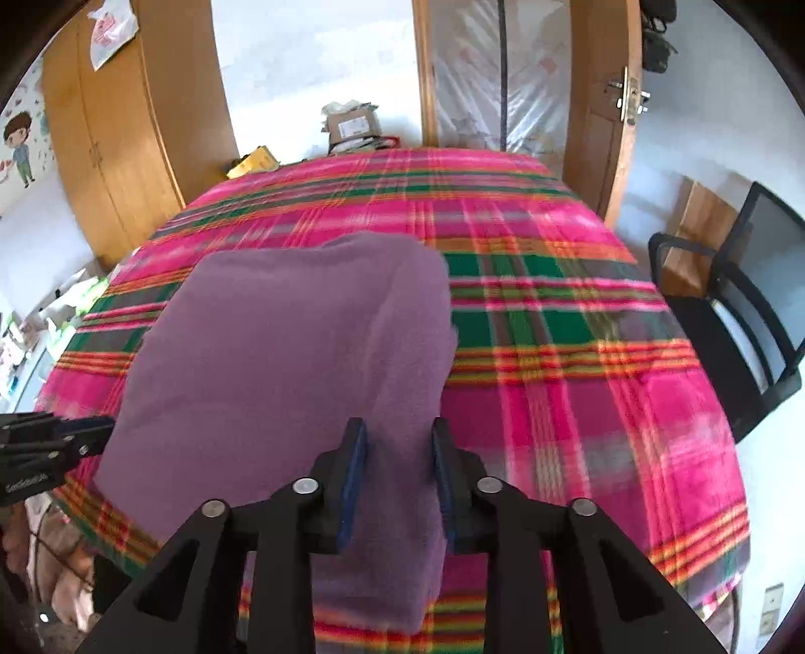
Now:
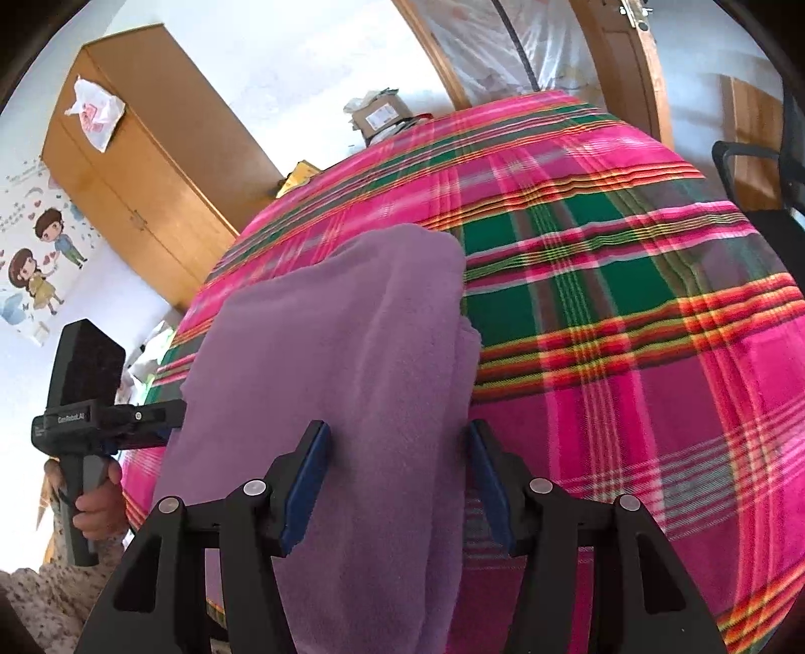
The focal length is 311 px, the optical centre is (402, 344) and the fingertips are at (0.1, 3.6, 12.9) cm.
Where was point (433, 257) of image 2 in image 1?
[433, 271]
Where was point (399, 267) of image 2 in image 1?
[403, 272]
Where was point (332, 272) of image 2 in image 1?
[329, 261]
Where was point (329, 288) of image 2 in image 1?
[327, 275]
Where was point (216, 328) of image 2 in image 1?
[190, 284]
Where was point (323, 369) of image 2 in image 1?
[323, 352]
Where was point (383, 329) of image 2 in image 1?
[389, 326]
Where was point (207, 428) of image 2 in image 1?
[176, 391]
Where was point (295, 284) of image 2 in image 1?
[287, 262]
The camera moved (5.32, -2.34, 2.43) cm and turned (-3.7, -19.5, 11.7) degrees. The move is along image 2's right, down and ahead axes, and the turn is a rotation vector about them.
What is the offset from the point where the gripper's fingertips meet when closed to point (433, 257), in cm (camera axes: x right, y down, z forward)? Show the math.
Same point in image 1: (433, 271)
Lens distortion: small
Corrected for the turn = (433, 271) rotated by (3.7, 19.5, -11.7) degrees = (529, 225)
Shift in x = 529 - 433 = 96 px
Pixels from centre = 529 - 402 = 127 px
Depth = (focal length × move right - pixels from centre × move ahead) / shift = (311 × 5.32 - 127 × 2.43) / 96 = (1654.52 - 308.61) / 96 = 1345.91 / 96 = 14.0 cm
Right of the camera ≈ 1.5 cm
Down from the camera ≈ -4.1 cm
From the fingertips = (right, down, depth) - fingertips = (1.5, -4.1, 14.0) - (0.1, 3.6, 12.9) = (1.4, -7.7, 1.1) cm
If I closed now, would that point be between the fingertips? no
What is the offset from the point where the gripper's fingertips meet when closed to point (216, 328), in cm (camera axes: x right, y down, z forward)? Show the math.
Same point in image 1: (190, 284)
Lens distortion: significant, but it mostly cancels in the depth
Corrected for the turn = (190, 284) rotated by (3.7, 19.5, -11.7) degrees = (310, 302)
Shift in x = 310 - 216 = 94 px
Pixels from centre = 310 - 402 = -92 px
Depth = (focal length × move right - pixels from centre × move ahead) / shift = (311 × 5.32 - (-92) × 2.43) / 94 = (1654.52 - (-223.56)) / 94 = 1878.08 / 94 = 20.0 cm
Right of the camera ≈ -13.7 cm
Down from the camera ≈ -1.2 cm
From the fingertips = (right, down, depth) - fingertips = (-13.7, -1.2, 20.0) - (0.1, 3.6, 12.9) = (-13.8, -4.8, 7.1) cm
If I closed now, would that point be between the fingertips? no
